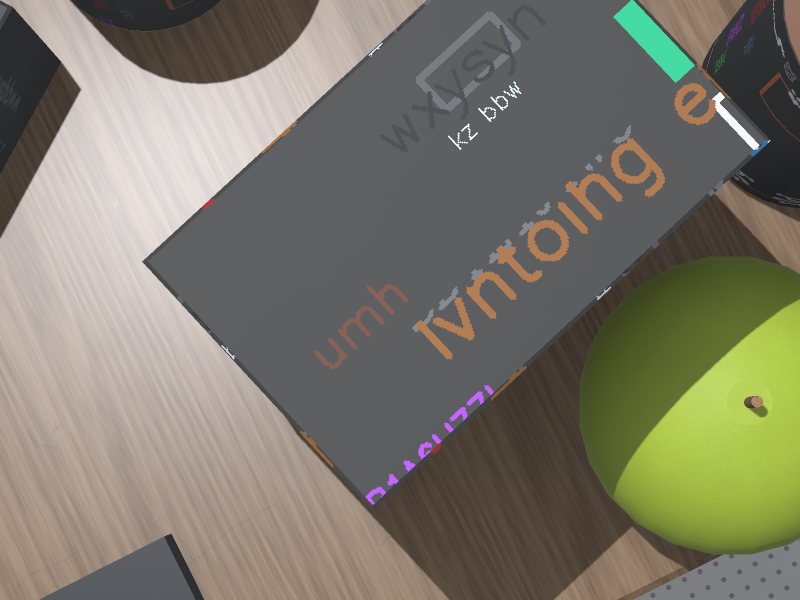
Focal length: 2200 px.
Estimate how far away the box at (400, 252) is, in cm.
39.4
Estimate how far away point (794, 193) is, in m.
0.520
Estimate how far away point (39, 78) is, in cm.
53.8
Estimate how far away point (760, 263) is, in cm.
50.5
